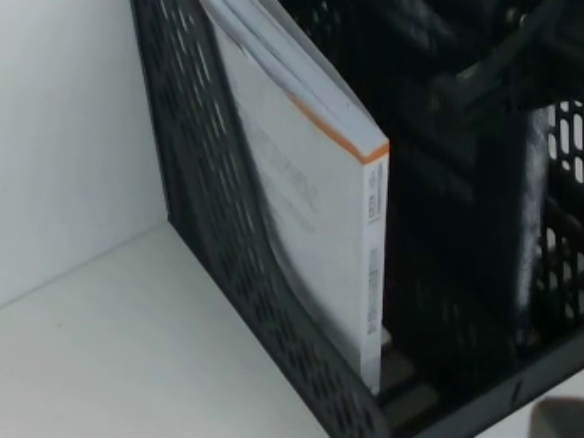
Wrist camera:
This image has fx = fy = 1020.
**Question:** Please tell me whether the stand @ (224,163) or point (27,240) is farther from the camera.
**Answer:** Point (27,240)

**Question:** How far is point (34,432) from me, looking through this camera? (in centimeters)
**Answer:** 64.2 centimeters

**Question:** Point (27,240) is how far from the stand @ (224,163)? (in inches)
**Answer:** 7.2 inches

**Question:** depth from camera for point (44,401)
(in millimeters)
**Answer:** 655 millimeters

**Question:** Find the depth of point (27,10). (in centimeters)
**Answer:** 54.8 centimeters

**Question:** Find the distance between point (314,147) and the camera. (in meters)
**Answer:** 0.458 meters

